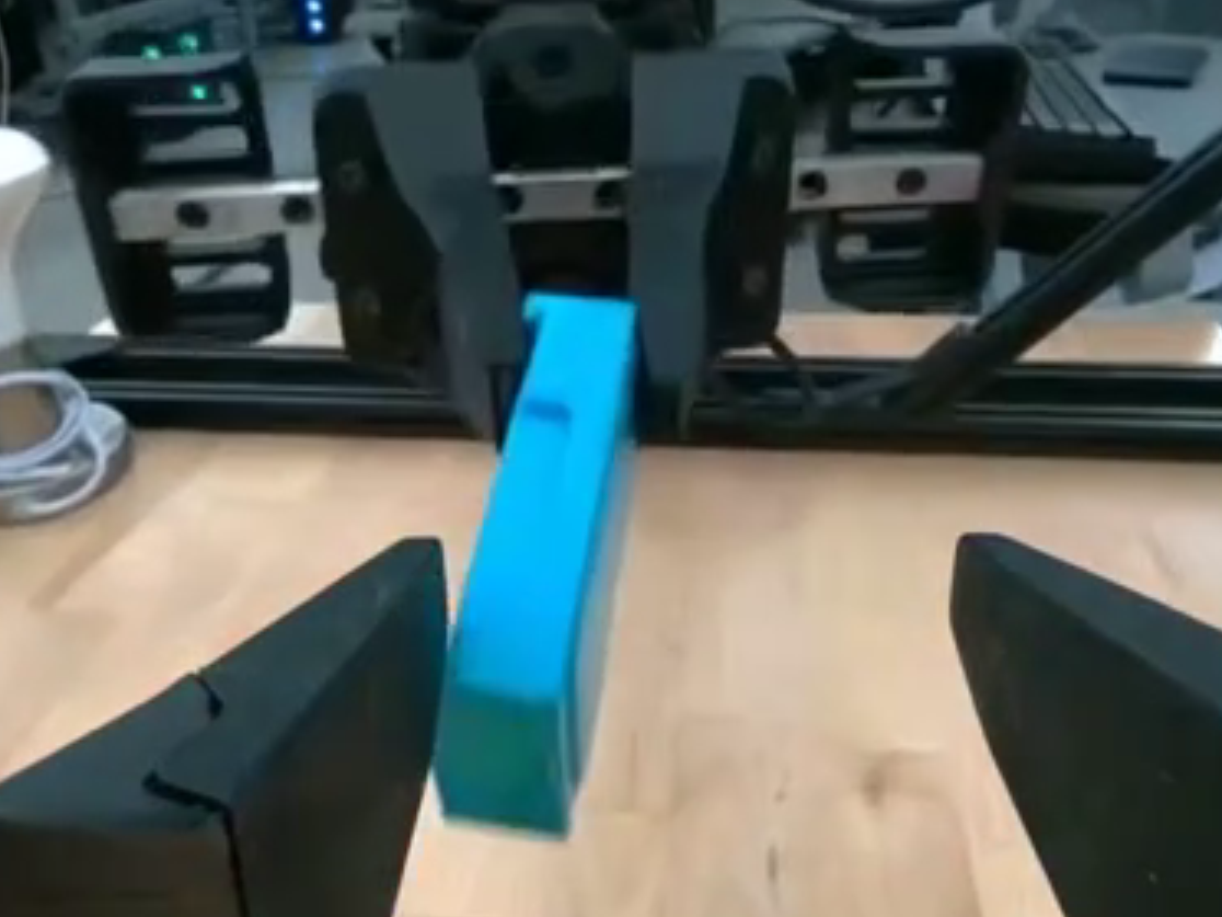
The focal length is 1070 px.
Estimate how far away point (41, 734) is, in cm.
38.7
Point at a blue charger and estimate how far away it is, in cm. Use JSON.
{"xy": [540, 586], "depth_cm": 12.0}
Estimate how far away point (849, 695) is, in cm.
39.0
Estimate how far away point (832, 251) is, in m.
0.246
